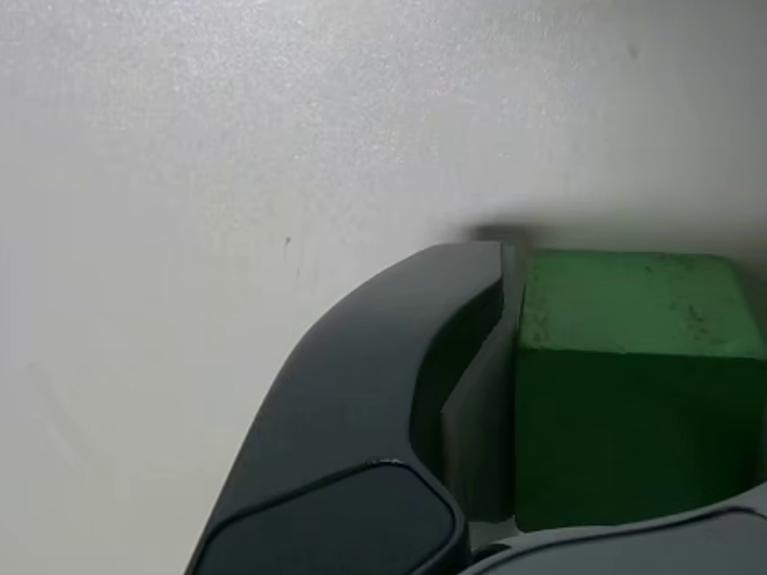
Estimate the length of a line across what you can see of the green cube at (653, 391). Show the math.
Real size ≈ 3.7 cm
Opposite edges: (515, 391), (766, 391)
Size in the image = 766 - 515 = 251 px
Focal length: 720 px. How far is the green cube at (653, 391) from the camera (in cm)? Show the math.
Depth = focal length · real size / size in the image = 720 · 3.7 / 251 = 10.6 cm
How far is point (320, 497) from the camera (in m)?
0.074
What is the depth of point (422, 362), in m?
0.090
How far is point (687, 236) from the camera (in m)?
0.134
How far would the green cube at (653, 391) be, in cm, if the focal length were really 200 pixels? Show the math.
Depth = focal length · real size / size in the image = 200 · 3.7 / 251 = 2.9 cm
